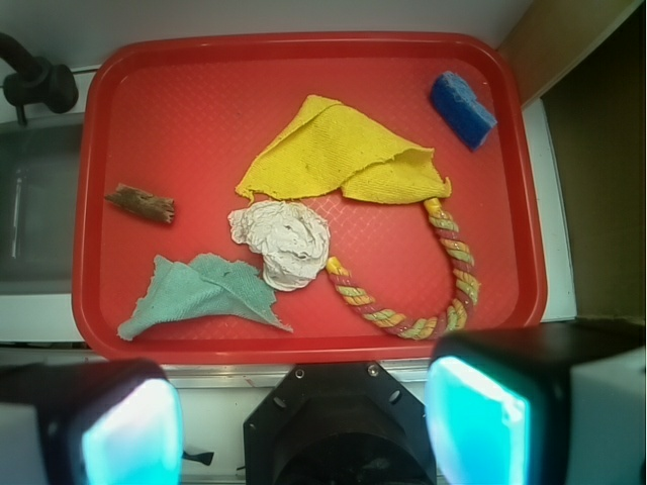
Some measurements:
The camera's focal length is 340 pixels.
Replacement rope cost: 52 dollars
Question: What is the distance between the camera and the surface at <265, 349>?
Answer: 27.3 cm

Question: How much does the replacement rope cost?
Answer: The replacement rope costs 52 dollars.

Question: Checking: how far is the surface at <135, 71> from my camera right now?
Answer: 30.9 cm

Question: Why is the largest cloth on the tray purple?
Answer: It's yellow, not purple.

Question: Range to the surface at <255, 297>?
Answer: 27.9 cm

Question: Camera-to-wood chip at pixel <143, 204> range?
Answer: 27.9 cm

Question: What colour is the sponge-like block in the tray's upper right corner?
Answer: The sponge-like block is blue.

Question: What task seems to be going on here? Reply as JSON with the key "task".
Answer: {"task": "picking up or sorting objects on a tray with a gripper"}

